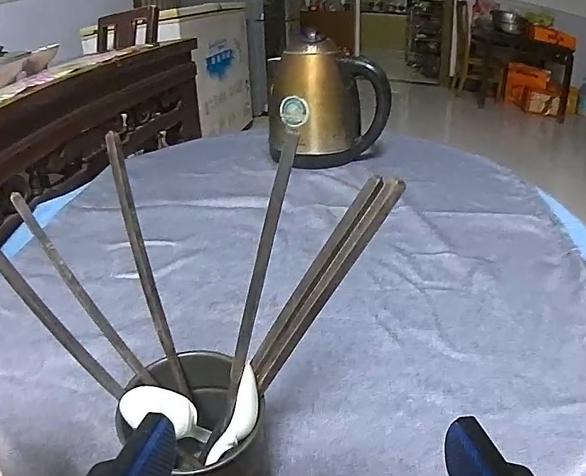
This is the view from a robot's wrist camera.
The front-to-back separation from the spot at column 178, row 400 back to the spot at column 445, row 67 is 409.3 cm.
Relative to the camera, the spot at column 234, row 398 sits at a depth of 20.7 cm.
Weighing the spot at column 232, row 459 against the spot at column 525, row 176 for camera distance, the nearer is the spot at column 232, row 459.
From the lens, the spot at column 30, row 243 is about 55.0 cm away.
